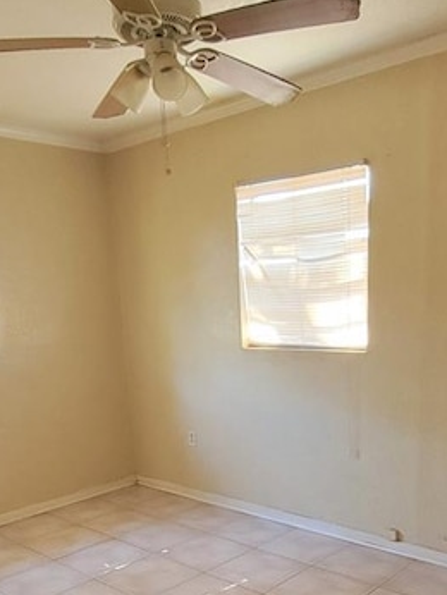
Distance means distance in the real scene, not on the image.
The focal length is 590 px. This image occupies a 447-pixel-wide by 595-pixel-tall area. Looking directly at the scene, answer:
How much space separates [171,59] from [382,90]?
4.52ft

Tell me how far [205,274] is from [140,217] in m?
0.74

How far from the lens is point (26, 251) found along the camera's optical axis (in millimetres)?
4165

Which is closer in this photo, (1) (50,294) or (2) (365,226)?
(2) (365,226)

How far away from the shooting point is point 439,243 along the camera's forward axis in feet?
9.61

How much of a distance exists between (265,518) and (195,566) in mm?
808

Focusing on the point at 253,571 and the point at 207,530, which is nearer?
the point at 253,571

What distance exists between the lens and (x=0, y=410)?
3.92 m

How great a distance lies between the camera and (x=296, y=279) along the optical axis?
11.6 ft

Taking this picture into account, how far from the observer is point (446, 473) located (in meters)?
2.84

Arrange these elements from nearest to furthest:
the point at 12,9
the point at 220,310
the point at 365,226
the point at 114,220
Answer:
1. the point at 12,9
2. the point at 365,226
3. the point at 220,310
4. the point at 114,220

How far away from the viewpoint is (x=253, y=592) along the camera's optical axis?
2640 millimetres

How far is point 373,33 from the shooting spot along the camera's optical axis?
116 inches

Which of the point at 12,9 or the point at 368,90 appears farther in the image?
the point at 368,90

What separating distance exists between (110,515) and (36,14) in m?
2.81

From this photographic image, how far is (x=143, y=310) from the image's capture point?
4.46 m

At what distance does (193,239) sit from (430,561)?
2460 mm

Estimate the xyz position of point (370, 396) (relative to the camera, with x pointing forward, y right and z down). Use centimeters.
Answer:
(315, 81, 55)

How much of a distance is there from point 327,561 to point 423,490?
64 cm

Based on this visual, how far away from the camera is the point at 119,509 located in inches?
157

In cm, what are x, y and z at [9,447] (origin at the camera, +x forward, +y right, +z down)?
(392, -145, 104)

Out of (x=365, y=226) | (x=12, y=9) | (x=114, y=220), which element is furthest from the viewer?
(x=114, y=220)

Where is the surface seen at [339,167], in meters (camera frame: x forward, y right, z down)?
(3.31, 0.61, -0.61)
